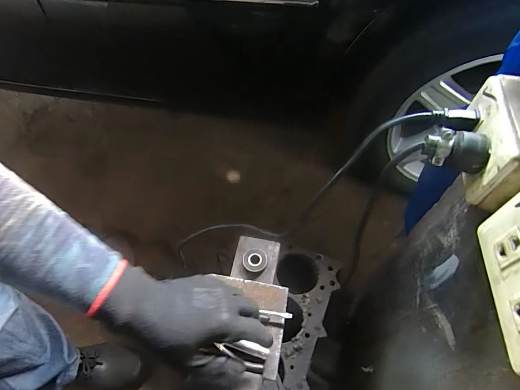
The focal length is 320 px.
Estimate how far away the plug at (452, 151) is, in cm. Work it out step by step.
Endpoints: (423, 144), (489, 156)
Real span ≈ 6.4 cm
Span in pixels = √((489 - 423)² + (156 - 144)²) = 67 px
Distance from the camera = focal length · real span / span in pixels = 320 · 6.4 / 67 = 30.6 cm
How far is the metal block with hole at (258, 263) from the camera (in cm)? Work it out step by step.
Endpoints: (234, 255), (277, 264)
Real span ≈ 7.3 cm
Span in pixels = √((277 - 234)² + (264 - 255)²) = 44 px
Distance from the camera = focal length · real span / span in pixels = 320 · 7.3 / 44 = 53.1 cm
